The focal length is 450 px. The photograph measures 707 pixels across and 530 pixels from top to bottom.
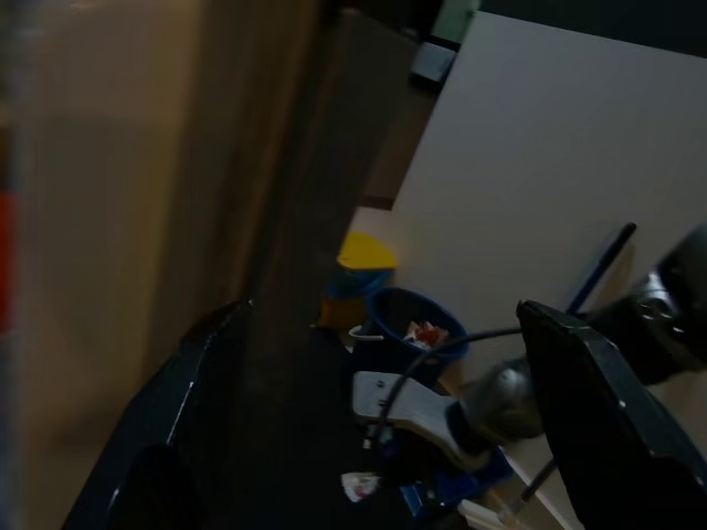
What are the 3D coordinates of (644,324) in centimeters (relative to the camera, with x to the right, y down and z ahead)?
(16.0, 3.3, 25.2)

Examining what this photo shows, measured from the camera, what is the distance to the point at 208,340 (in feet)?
0.272

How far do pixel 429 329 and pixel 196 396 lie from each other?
930 mm

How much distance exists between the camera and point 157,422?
67 millimetres

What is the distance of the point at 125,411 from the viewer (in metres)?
0.071

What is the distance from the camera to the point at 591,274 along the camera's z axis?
32.96 inches

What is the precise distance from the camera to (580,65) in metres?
0.857

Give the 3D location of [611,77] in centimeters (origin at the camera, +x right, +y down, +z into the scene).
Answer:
(46.9, -34.9, 83.6)

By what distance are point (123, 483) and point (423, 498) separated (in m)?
0.938

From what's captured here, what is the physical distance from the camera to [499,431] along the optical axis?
0.310 m

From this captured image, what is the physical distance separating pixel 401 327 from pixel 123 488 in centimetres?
93.4

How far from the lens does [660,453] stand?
0.064 meters

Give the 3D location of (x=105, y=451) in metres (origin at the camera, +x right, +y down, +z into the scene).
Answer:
(-0.037, 0.027, 0.065)

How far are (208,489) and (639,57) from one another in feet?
3.304

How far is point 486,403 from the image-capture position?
313mm

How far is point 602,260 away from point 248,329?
868 millimetres

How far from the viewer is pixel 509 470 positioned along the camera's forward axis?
910 millimetres
